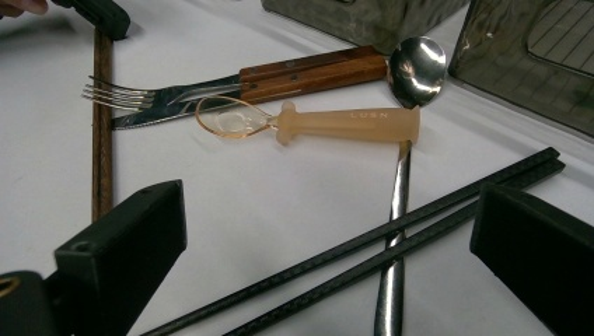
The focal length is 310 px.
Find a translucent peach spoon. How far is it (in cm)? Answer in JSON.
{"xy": [227, 116], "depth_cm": 19.7}
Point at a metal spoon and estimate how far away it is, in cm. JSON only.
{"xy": [418, 59], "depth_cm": 18.8}
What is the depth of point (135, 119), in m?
0.203
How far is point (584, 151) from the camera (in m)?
0.155
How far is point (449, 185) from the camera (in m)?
0.152
